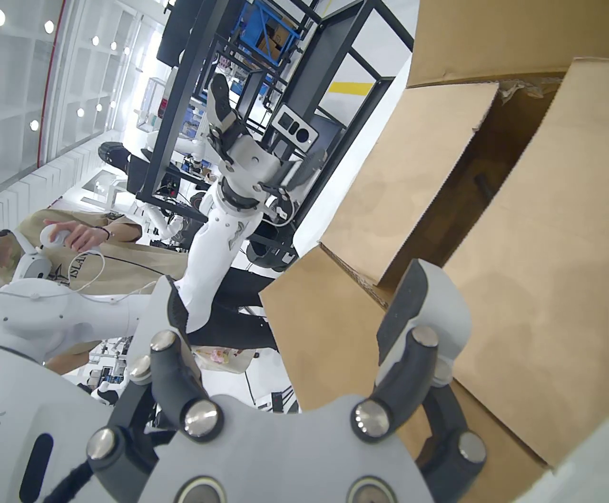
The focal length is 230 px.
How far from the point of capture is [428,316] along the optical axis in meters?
0.077

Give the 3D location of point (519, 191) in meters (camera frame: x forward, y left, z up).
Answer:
(0.153, -0.160, 0.044)

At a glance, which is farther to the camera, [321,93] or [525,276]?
[321,93]

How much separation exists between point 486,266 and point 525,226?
0.037m

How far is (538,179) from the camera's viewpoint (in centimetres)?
14.4

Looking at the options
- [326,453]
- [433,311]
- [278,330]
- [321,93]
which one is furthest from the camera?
[321,93]

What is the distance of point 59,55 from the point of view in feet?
9.956

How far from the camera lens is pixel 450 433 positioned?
0.066m

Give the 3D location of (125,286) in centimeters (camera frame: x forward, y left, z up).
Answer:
(68.4, 51.5, -10.1)

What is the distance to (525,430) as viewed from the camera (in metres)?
0.117

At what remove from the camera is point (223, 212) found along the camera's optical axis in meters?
0.367

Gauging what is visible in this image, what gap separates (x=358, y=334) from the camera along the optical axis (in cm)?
21.0

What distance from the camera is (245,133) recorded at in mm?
265

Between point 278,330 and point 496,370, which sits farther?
point 278,330

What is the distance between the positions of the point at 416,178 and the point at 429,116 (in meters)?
0.071

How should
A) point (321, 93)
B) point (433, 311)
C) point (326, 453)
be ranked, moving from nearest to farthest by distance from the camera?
point (326, 453)
point (433, 311)
point (321, 93)

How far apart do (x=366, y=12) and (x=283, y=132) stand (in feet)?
2.001

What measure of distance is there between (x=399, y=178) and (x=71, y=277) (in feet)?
2.830

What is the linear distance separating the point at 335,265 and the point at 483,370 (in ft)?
0.527

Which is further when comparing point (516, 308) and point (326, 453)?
point (516, 308)

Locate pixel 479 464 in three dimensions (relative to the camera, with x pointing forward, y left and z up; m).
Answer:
(0.057, -0.050, -0.057)

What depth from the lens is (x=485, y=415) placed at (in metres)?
0.134

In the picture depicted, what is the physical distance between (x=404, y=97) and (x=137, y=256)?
0.874 m
